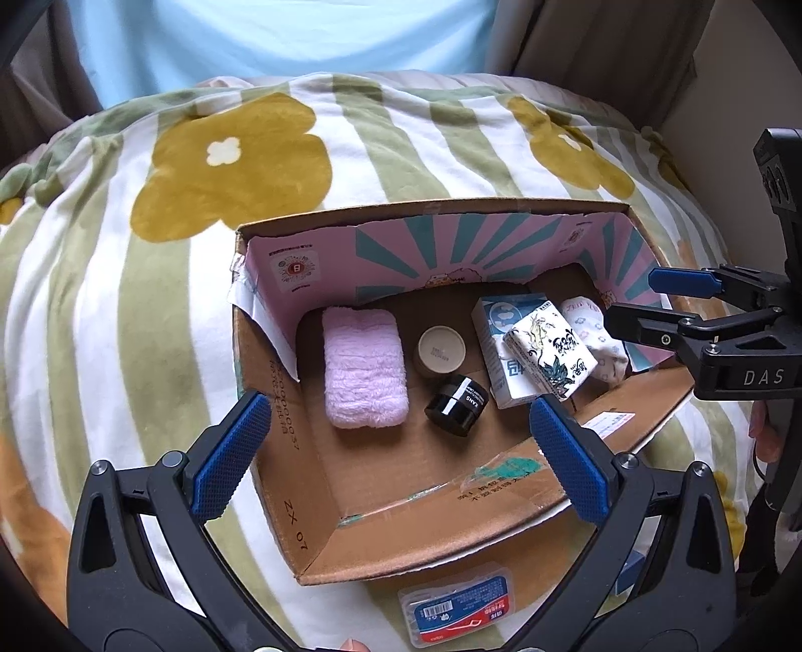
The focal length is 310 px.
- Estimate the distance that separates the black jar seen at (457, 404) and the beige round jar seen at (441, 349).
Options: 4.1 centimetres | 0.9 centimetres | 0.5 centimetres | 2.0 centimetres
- 4.1 centimetres
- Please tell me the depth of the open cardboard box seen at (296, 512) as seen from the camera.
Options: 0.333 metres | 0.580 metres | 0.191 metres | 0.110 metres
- 0.110 metres
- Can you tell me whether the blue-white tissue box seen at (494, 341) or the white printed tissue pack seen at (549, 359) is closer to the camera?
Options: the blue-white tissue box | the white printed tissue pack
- the white printed tissue pack
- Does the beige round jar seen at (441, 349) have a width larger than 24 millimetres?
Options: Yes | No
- Yes
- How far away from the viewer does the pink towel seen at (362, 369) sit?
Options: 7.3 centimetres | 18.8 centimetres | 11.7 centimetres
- 18.8 centimetres
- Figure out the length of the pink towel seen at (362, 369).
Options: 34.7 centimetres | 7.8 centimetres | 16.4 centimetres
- 7.8 centimetres
